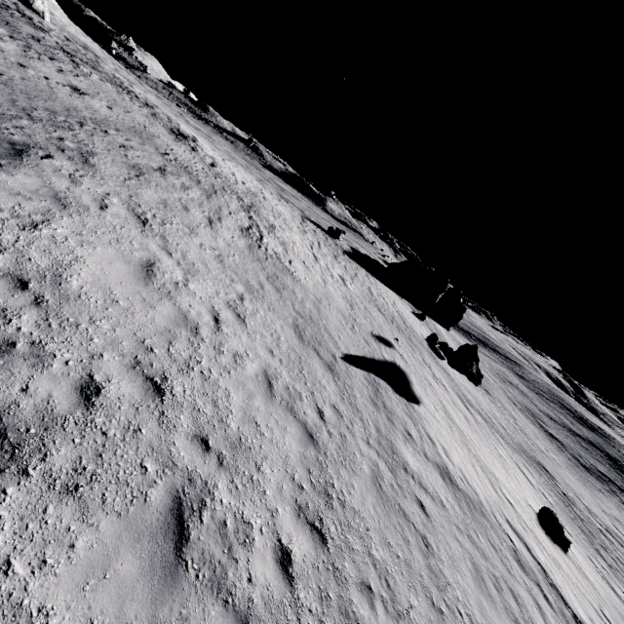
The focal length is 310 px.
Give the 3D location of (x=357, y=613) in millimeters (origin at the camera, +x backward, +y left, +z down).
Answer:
(-5352, -778, 5176)

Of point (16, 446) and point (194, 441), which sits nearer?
point (16, 446)

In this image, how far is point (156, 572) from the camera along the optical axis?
3.86 m

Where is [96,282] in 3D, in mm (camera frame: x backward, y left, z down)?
(-6473, 4480, -617)

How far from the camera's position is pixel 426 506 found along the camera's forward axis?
9.47m

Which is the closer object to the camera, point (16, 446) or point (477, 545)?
point (16, 446)

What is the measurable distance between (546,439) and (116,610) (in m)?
55.1

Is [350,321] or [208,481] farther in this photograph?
[350,321]

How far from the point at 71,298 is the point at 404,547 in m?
9.00

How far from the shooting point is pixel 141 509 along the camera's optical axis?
13.9 feet

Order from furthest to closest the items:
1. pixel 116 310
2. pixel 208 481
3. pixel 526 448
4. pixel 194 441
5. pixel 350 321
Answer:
pixel 526 448, pixel 350 321, pixel 116 310, pixel 194 441, pixel 208 481

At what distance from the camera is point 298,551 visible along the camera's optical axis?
214 inches

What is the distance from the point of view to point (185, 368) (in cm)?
652

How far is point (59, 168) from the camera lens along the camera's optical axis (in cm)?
820

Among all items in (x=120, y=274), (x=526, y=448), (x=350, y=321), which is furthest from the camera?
(x=526, y=448)

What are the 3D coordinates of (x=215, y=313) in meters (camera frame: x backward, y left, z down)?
(-8.79, 2.71, 0.04)

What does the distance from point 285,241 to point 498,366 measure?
248ft

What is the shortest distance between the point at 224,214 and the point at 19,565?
548 inches

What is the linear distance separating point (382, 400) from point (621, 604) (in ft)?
64.9

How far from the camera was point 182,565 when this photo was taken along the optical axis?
409 centimetres

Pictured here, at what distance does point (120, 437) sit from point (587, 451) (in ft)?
232

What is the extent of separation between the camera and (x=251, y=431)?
6.59 meters

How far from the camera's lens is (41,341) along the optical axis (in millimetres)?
4898
